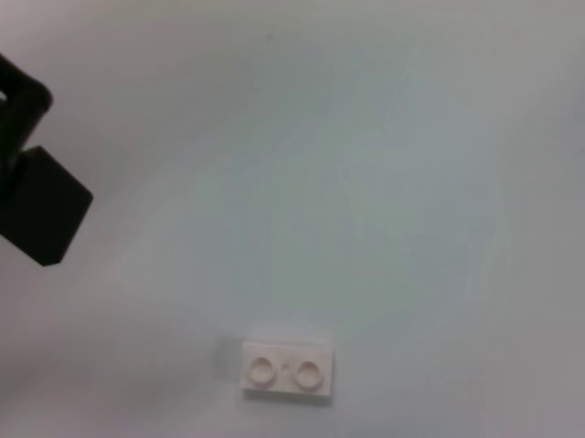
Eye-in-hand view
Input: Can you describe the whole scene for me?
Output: A pale, slightly blurry surface fills most of the view, with a small light-coloured building piece lying near the bottom. A black part, probably the gripper's, reaches in from the left edge. The rest of the surface looks empty.
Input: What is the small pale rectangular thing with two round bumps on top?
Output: It looks like a toy building brick, the flat kind with two studs.
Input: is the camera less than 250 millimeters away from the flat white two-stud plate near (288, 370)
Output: Yes
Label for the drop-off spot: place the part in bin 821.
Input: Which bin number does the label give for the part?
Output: The label says the part goes in bin 821.
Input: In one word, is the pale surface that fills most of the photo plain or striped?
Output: Plain
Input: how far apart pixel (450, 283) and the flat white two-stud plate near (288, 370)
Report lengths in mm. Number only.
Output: 64
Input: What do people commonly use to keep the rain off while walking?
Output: An umbrella
